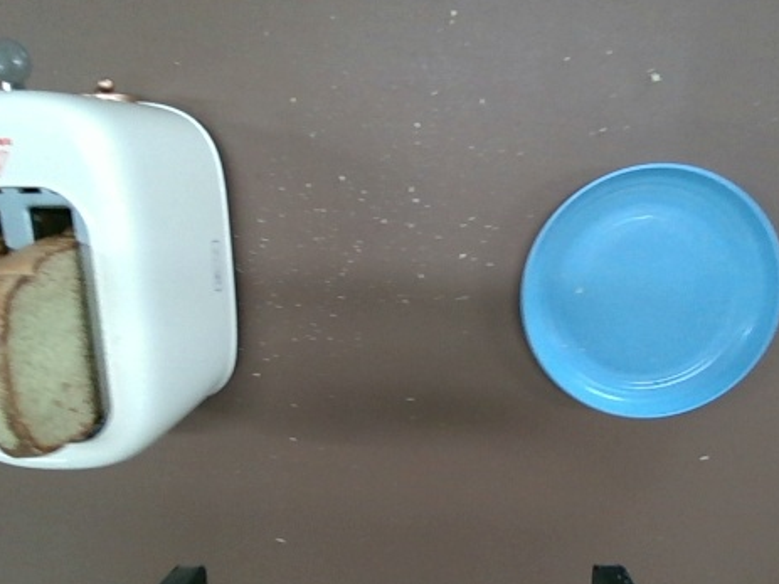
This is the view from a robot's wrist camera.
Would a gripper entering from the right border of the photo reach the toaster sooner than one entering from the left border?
No
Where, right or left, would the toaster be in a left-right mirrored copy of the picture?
Right
